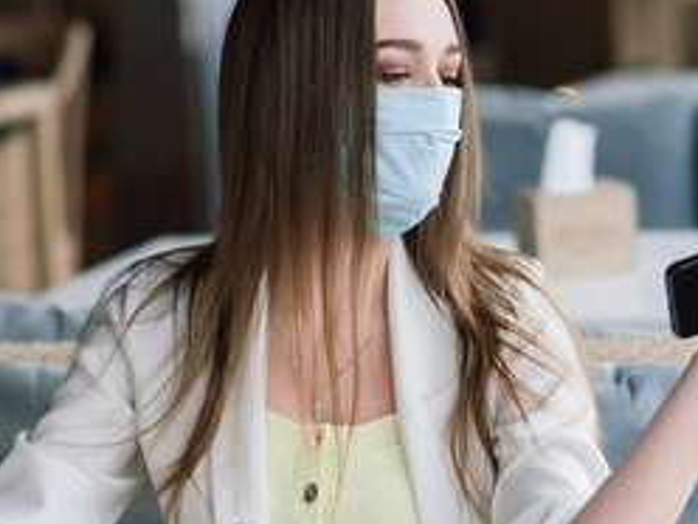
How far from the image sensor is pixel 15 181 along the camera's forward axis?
5.95 meters

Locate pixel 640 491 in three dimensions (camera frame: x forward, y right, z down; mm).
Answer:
(2016, 203, 160)

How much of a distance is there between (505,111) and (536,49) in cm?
557

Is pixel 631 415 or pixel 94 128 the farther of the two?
pixel 94 128

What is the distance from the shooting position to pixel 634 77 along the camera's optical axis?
5687 millimetres

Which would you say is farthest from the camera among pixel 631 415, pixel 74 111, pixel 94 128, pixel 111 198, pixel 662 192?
pixel 94 128

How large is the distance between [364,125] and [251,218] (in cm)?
13

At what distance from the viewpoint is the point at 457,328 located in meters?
2.22

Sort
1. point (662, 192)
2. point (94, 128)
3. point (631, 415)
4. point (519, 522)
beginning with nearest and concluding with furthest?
point (519, 522), point (631, 415), point (662, 192), point (94, 128)

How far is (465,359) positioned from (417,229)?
4.3 inches

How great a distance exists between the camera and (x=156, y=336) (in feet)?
7.49

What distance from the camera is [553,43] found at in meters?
9.95

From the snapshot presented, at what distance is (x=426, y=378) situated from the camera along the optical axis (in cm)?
221

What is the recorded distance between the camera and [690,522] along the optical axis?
2638mm

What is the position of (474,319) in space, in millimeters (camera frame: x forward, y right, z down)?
(2216, 96, 44)

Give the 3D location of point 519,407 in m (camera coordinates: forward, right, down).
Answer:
(2.19, 0.13, 0.11)

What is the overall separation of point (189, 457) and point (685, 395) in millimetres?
429

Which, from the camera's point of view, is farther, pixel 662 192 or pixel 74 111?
pixel 74 111

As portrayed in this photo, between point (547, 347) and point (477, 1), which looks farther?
point (477, 1)

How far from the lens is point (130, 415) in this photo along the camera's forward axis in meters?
2.28

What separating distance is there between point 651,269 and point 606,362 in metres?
1.06

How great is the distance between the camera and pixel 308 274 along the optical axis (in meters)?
2.23

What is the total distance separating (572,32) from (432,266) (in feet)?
25.7
